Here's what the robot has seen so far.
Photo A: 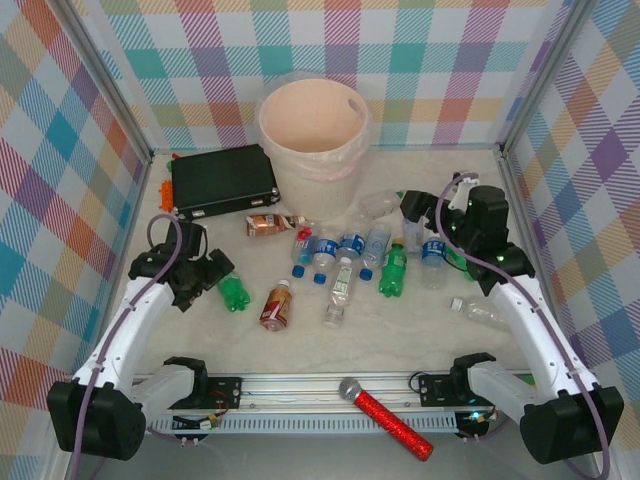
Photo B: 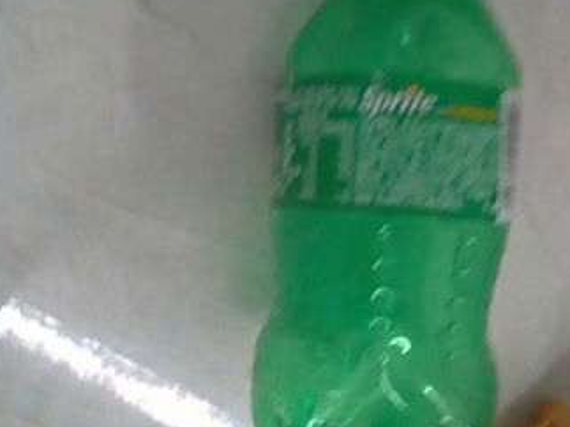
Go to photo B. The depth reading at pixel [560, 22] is 210 millimeters.
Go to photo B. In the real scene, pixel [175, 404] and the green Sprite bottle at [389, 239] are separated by 100 millimeters, point to point.
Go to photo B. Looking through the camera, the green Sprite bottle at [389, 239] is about 153 millimeters away.
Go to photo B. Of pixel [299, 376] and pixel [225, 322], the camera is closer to pixel [299, 376].
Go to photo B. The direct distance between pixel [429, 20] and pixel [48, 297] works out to 129 millimeters.
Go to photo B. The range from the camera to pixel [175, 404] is 218 millimeters.
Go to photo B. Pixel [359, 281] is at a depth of 155 millimeters.
